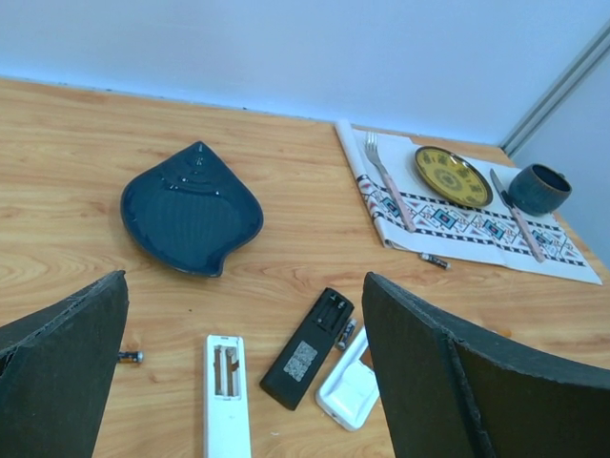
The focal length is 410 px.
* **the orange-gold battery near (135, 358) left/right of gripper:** left
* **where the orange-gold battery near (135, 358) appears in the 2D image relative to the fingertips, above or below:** below
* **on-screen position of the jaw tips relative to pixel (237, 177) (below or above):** below
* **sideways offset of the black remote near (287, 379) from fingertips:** 37 millimetres right
